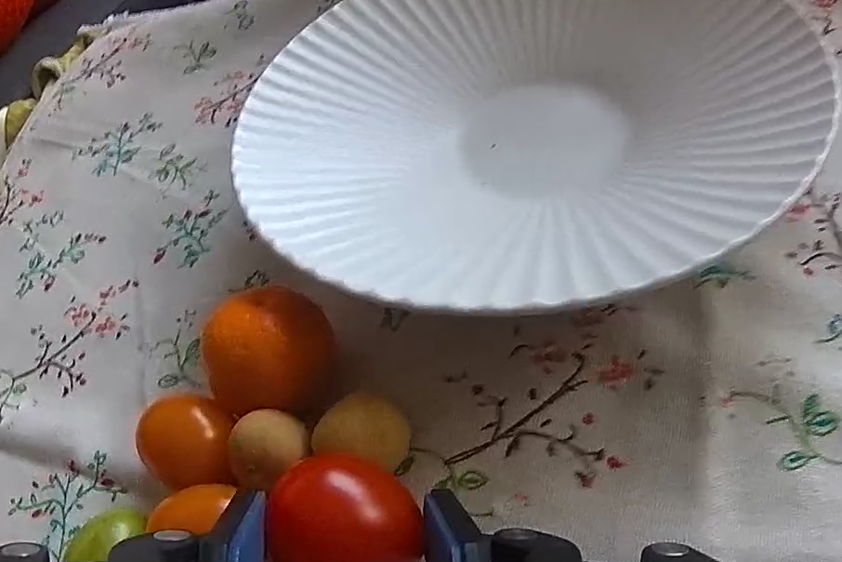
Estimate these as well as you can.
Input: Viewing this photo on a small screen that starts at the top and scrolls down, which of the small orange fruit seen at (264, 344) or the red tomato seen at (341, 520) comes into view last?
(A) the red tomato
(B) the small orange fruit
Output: (A) the red tomato
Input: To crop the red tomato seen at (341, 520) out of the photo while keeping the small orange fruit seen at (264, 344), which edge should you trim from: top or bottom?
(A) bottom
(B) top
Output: (A) bottom
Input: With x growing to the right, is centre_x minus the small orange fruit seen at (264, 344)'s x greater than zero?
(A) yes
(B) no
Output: (A) yes
